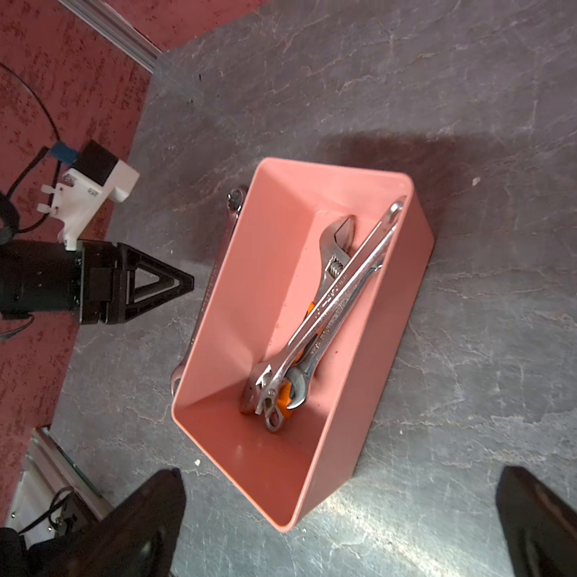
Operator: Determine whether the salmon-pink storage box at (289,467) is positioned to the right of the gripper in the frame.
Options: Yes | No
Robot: No
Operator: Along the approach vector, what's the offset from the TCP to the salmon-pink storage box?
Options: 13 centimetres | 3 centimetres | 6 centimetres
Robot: 13 centimetres
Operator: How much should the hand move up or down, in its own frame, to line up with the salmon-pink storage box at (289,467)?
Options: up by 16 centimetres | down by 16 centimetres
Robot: down by 16 centimetres
